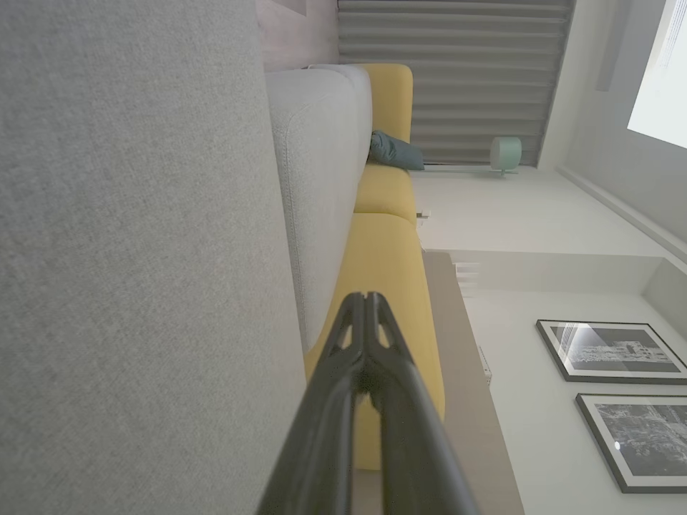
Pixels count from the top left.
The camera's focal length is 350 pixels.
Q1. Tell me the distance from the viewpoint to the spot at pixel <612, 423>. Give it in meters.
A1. The spot at pixel <612, 423> sits about 1.276 m away.

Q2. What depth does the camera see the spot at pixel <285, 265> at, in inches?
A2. That's 17.3 in.

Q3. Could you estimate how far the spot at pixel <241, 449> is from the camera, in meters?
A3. 0.292 m.

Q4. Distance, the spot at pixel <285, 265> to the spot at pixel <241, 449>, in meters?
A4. About 0.212 m apart.

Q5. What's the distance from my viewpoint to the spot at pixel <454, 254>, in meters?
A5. 2.082 m, roughly.

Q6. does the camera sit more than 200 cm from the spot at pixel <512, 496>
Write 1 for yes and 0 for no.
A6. 0

